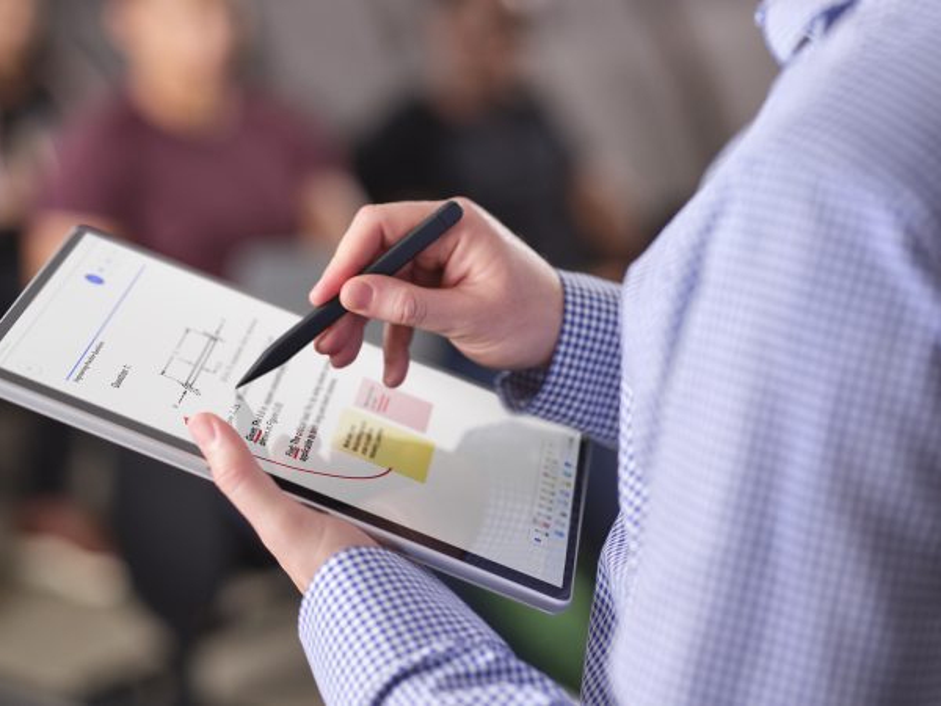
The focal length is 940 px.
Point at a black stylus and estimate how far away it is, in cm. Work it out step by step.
Position in the image: (334, 305)
Edges: (239, 386), (458, 206)
Apparent size = √((458 − 239)² + (386 − 206)²) = 283 px
Physical size ≈ 12.7 cm
Distance = focal length × physical size ÷ apparent size = 940 × 12.7 ÷ 283 = 42.2 cm
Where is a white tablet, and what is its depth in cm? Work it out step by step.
Position in the image: (292, 416)
Edges: (19, 303), (574, 529)
Apparent size = √((574 − 19)² + (529 − 303)²) = 599 px
Physical size ≈ 26.1 cm
Distance = focal length × physical size ÷ apparent size = 940 × 26.1 ÷ 599 = 41.0 cm
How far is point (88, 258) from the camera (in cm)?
42.4
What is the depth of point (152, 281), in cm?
42.9
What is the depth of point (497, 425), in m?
0.459
